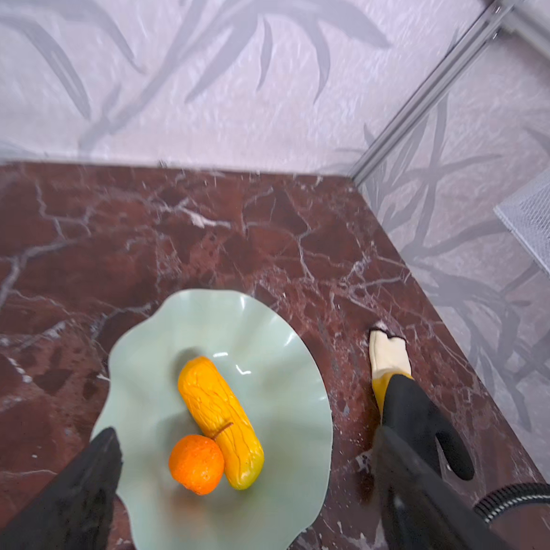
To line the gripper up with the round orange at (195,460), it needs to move 0.04 m to the left.
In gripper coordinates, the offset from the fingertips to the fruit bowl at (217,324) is 0.03 m to the left, 0.13 m down and 0.23 m forward.
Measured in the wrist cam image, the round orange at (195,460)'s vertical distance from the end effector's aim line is 0.17 m down.
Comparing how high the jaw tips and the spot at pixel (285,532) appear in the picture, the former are higher.
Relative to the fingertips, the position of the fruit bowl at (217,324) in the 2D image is higher.
